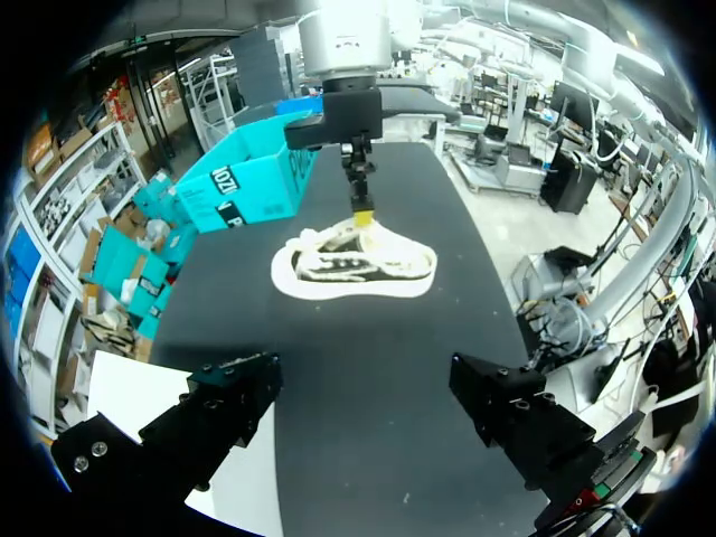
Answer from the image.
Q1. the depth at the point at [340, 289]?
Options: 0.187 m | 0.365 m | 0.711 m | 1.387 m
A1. 0.365 m

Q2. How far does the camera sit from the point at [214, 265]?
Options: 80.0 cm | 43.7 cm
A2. 43.7 cm

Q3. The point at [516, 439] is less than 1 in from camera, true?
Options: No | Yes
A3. No

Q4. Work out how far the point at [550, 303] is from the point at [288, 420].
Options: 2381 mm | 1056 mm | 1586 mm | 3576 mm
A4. 1056 mm

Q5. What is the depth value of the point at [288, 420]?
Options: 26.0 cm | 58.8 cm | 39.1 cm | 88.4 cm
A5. 26.0 cm

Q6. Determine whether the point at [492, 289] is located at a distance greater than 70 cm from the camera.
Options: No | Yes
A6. No

